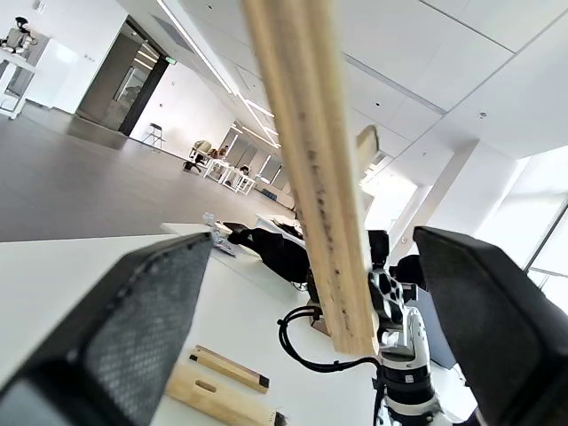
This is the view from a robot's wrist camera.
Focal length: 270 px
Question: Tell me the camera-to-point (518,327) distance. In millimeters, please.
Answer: About 51 mm from the camera.

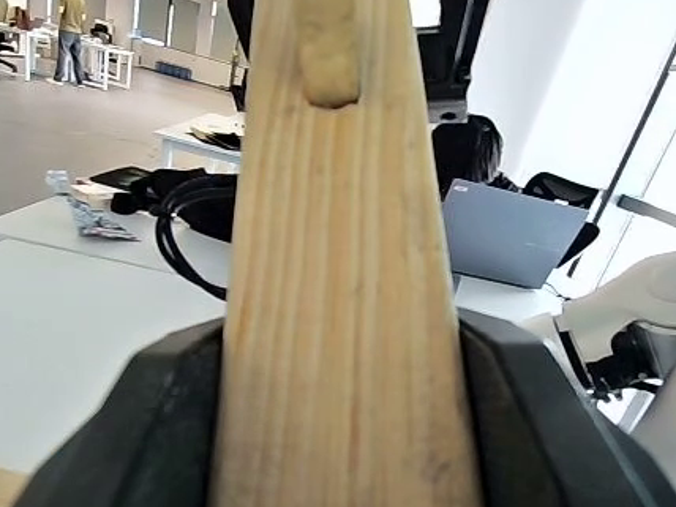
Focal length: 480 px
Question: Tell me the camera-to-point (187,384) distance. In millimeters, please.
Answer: About 66 mm from the camera.

